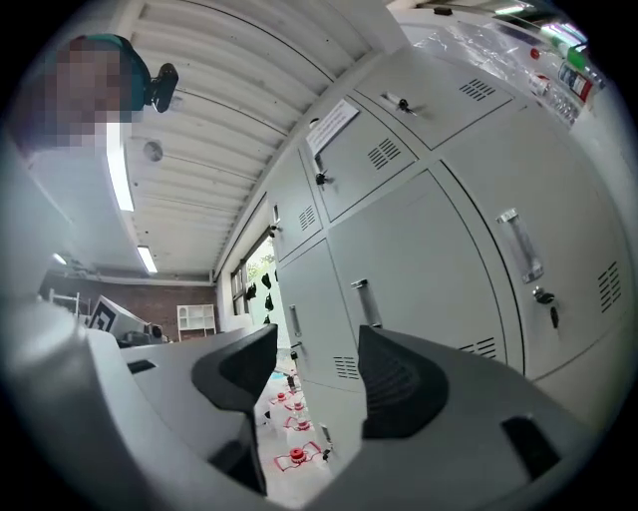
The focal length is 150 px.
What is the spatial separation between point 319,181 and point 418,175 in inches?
9.93

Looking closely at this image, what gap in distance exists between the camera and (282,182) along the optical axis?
636 millimetres

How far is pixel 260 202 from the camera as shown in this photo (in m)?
1.93

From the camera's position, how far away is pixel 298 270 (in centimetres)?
49.5

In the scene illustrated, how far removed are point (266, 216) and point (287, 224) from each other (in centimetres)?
171.6

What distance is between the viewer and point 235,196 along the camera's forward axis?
196.1 centimetres

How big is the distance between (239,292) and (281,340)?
1.86 m

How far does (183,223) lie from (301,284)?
2763 mm

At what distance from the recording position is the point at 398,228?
0.909ft

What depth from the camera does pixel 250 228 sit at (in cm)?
225.1

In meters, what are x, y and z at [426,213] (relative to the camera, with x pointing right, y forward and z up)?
(0.197, 0.239, 0.072)

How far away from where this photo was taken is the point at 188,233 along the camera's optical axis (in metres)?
2.26

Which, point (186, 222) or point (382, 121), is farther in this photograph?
point (186, 222)

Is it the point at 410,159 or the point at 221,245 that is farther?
the point at 221,245

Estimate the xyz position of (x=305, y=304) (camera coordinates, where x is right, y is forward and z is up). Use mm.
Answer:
(-43, 455, -166)

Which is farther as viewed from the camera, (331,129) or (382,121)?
(331,129)

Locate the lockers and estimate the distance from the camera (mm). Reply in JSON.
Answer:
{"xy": [428, 259], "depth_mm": 232}

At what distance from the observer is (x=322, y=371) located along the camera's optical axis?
1.233ft
